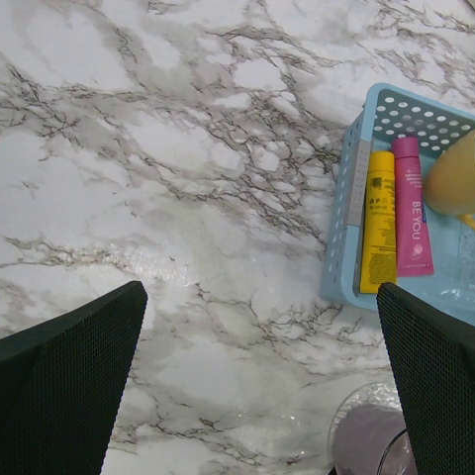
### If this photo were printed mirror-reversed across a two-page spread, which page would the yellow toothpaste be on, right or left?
left

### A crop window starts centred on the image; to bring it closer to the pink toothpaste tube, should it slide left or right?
right

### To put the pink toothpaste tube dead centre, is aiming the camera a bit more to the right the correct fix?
yes

